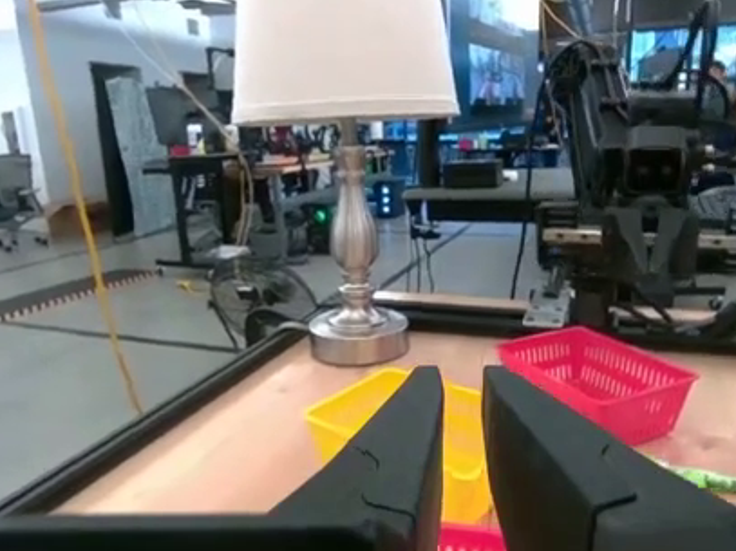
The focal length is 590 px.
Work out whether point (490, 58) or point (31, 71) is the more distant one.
Point (31, 71)

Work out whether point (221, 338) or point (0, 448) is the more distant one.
Point (221, 338)

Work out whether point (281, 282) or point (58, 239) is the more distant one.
Point (58, 239)

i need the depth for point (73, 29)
About 17.7 ft

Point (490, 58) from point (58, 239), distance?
About 17.6 ft

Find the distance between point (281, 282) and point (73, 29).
About 12.8 ft

